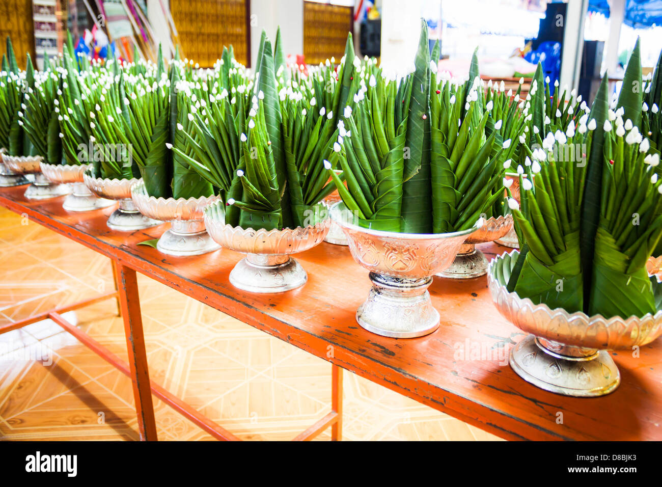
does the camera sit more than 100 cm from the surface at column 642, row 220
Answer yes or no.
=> No.
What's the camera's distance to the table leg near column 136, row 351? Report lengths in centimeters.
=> 132.3 cm.
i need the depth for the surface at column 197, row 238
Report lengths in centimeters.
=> 119.6 cm.
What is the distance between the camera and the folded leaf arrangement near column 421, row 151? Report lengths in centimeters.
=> 85.7 cm.
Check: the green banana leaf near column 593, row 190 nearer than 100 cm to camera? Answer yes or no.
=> Yes.
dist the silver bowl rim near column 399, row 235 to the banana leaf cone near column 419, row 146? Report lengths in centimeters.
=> 12.4 cm.
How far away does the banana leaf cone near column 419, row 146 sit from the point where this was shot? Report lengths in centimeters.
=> 85.5 cm.
